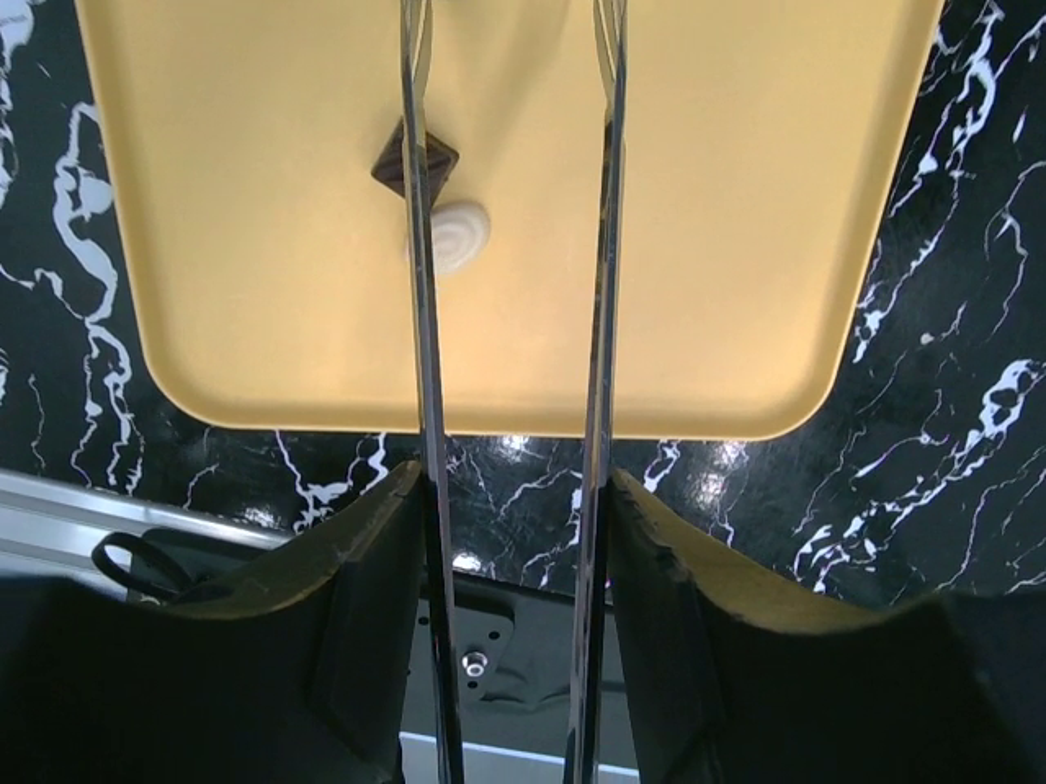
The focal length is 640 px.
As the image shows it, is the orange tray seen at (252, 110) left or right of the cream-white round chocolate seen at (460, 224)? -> Left.
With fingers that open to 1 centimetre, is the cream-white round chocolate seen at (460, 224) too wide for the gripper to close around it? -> Yep.
